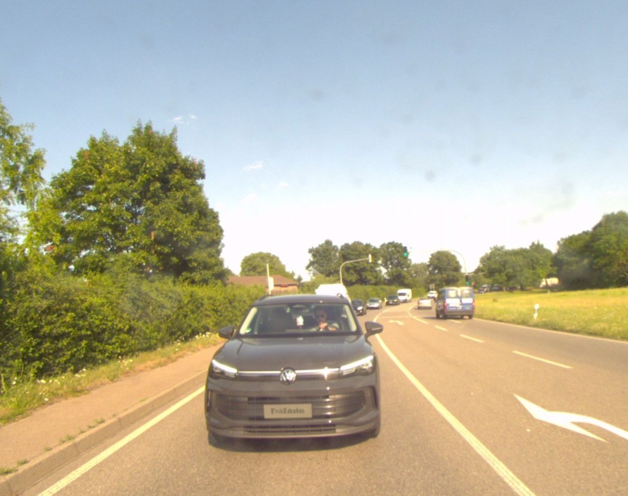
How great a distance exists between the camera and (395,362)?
1179cm

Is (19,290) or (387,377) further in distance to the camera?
(387,377)

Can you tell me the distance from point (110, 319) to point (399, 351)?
26.6ft

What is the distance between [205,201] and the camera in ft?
78.6

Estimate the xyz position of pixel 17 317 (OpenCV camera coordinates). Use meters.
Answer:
(-4.91, 1.19, 7.85)

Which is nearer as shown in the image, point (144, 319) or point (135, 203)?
point (144, 319)

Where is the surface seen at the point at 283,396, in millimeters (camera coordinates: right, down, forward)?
(-269, 1359, 4136)

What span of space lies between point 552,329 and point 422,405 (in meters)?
14.9

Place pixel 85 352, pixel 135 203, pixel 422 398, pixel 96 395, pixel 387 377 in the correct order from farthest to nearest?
pixel 135 203
pixel 85 352
pixel 387 377
pixel 96 395
pixel 422 398

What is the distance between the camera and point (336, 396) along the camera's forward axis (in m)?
4.26

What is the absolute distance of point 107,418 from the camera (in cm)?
631

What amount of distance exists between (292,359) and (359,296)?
6903 centimetres

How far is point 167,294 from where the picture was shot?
624 inches

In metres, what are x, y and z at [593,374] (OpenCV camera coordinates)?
(5.47, 2.48, 8.72)

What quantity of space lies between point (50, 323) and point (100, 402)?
201 centimetres

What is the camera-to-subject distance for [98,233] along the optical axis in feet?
70.0

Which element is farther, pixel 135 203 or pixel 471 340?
pixel 135 203

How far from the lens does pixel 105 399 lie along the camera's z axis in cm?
774

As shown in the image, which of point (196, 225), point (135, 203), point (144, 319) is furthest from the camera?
point (135, 203)

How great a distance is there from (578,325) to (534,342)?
12.5ft

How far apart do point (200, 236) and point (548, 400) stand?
18661 millimetres

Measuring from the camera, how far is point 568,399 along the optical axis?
6838mm

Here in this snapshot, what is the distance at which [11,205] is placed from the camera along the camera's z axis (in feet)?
48.9
